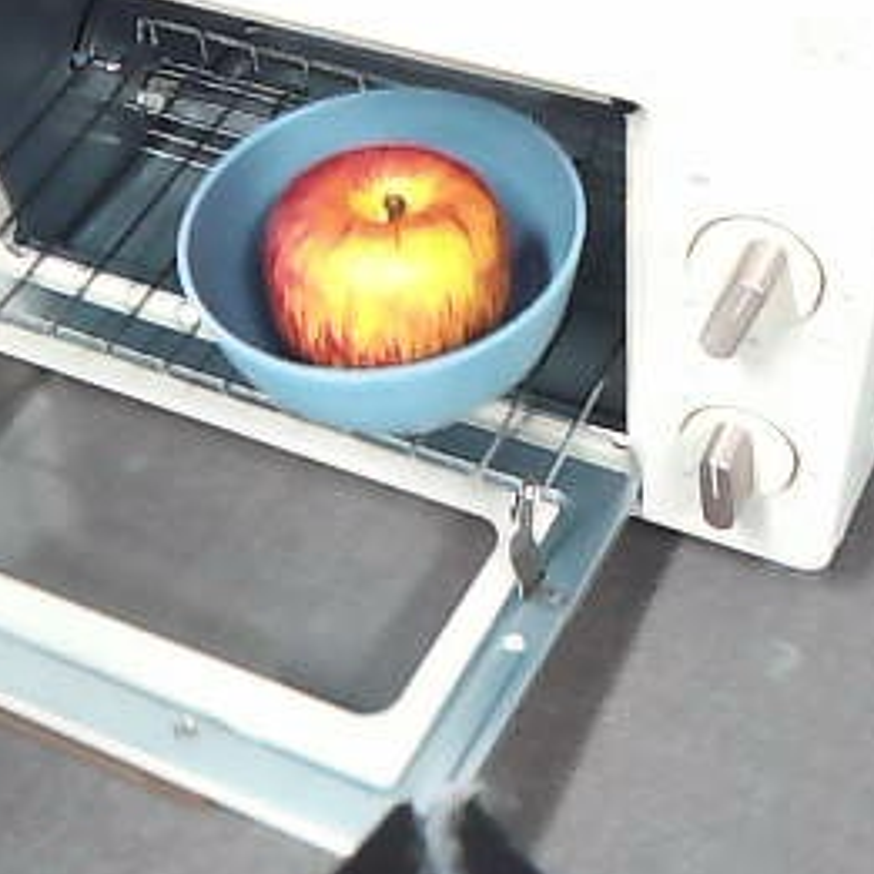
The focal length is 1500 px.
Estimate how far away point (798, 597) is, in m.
0.520
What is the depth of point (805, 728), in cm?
49.1
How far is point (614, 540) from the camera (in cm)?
54.0
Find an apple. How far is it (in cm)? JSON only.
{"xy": [390, 252], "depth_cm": 42.2}
